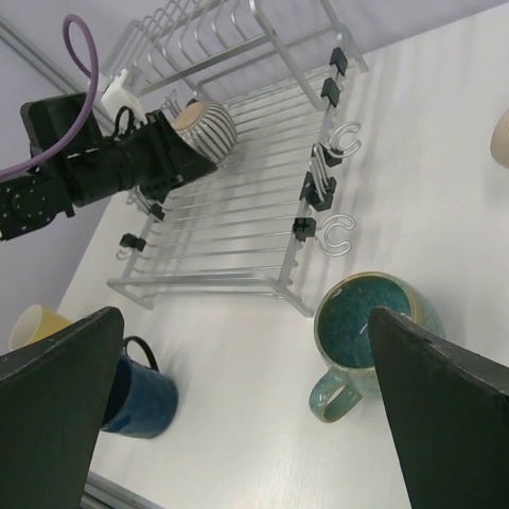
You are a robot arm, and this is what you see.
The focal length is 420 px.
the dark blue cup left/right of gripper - left
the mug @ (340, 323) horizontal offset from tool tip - right 8.6 cm
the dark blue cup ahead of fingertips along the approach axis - 10.8 cm
